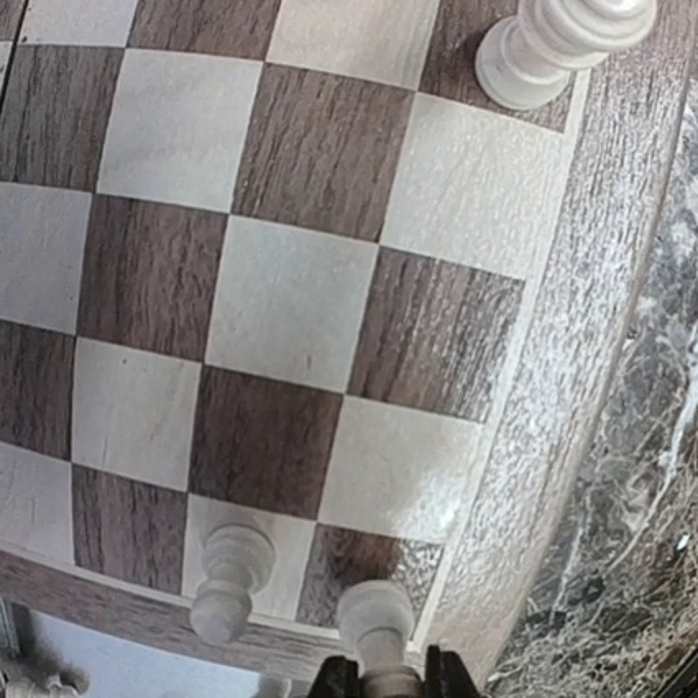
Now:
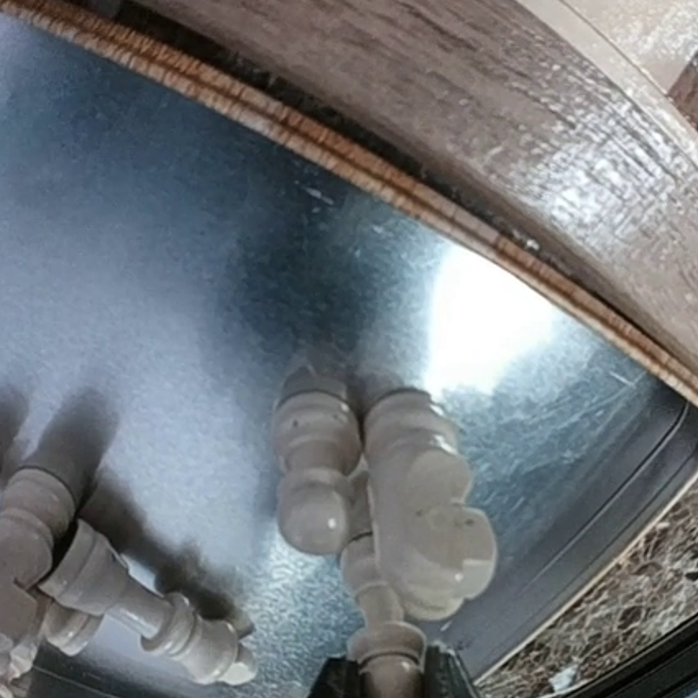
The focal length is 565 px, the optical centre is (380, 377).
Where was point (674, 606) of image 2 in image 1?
out of view
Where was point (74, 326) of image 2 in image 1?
[142, 692]
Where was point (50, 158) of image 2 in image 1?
[100, 636]
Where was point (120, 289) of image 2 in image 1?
[155, 679]
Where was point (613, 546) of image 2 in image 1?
out of view
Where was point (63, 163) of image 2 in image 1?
[107, 638]
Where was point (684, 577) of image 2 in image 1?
out of view
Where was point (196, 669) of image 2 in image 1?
out of view
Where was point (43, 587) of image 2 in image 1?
out of view
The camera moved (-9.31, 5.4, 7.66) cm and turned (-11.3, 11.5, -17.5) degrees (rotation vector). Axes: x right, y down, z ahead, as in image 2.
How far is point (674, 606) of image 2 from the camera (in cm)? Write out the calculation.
Match in image 1: out of view, so can't triangulate
Depth: about 14.2 cm
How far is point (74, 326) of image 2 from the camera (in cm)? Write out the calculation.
Match in image 1: (142, 692)
Lens distortion: too large to triangulate
Depth: about 8.7 cm
